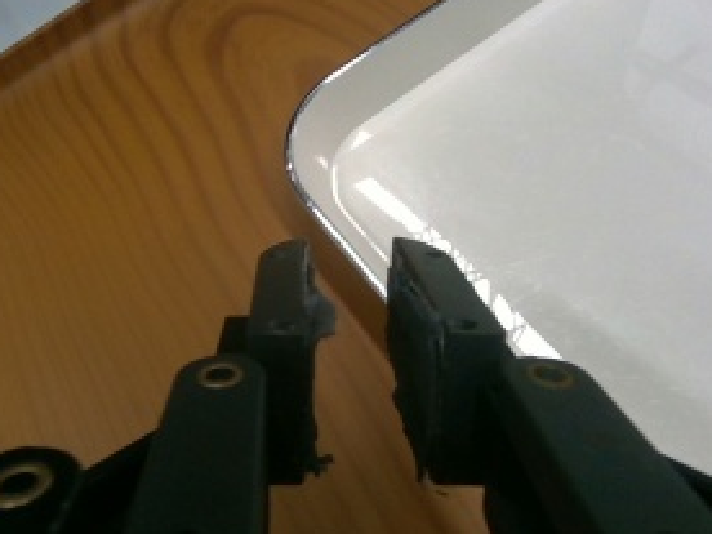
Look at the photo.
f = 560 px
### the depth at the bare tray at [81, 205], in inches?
approximately 7.1 inches

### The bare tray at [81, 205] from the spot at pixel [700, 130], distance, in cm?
approximately 18.4 centimetres

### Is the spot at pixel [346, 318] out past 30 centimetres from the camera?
no

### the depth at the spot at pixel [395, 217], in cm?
approximately 15.6 centimetres

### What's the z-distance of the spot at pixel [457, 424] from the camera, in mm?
approximately 78 millimetres

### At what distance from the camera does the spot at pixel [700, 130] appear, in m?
approximately 0.152 metres

